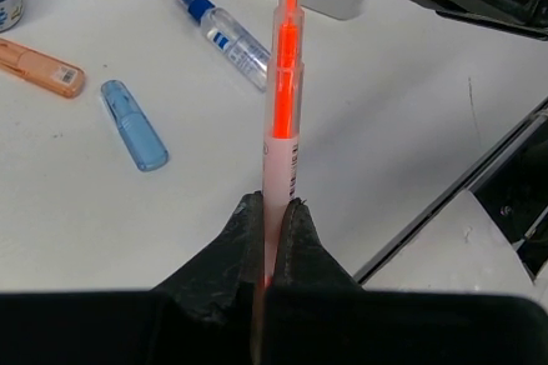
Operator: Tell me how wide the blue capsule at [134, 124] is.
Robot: 2.5 cm.
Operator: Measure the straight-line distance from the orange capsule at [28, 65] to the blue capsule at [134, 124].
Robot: 9.4 cm.
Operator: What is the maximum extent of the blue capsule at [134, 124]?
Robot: 8.7 cm.
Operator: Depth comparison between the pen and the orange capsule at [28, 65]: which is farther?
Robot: The orange capsule.
